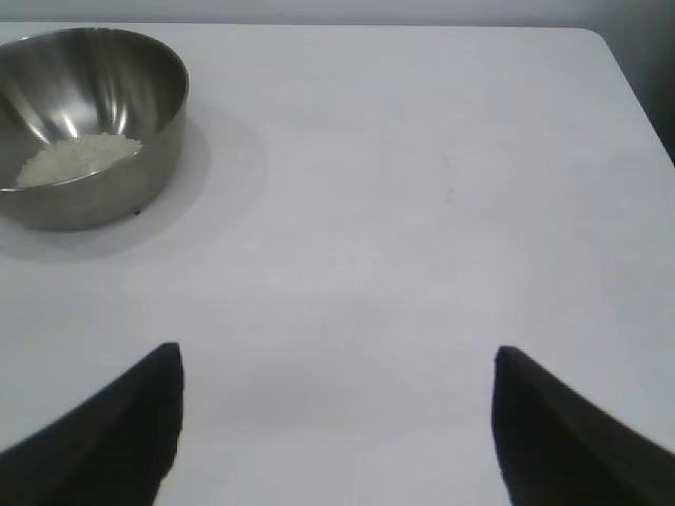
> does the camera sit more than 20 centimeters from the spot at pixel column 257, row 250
Yes
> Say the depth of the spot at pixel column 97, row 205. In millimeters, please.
379 millimeters from the camera.
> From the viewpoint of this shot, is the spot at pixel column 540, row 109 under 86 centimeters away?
Yes
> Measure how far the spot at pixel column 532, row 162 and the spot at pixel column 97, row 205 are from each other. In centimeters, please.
I'd say 35.2 centimeters.
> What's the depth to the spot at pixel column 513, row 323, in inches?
It's 14.6 inches away.
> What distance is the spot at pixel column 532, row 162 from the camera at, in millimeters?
I'd estimate 475 millimeters.
